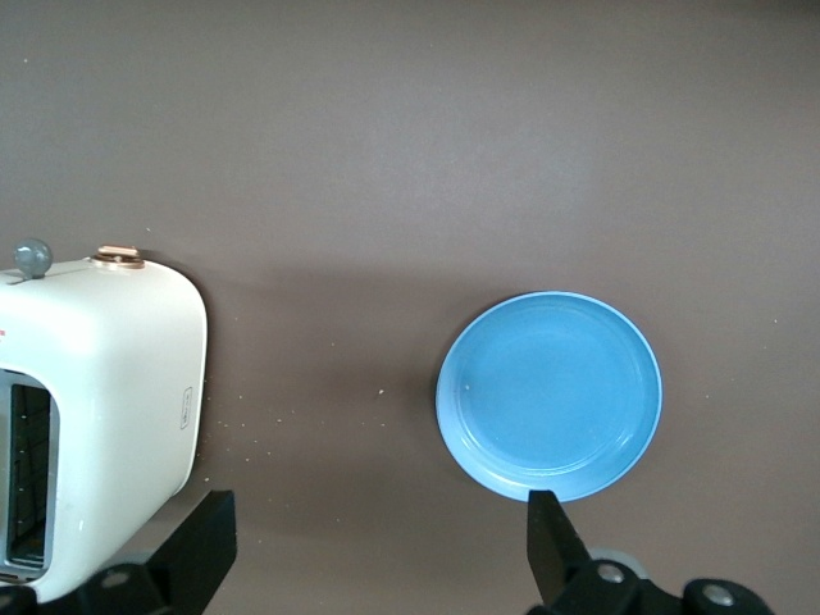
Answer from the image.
> Should the operator aim the camera further left or right to push the toaster out of the frame sooner? Return JSON.
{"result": "right"}
> Does dragging the toaster rightward take it away from the middle of the image? Return JSON.
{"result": "no"}
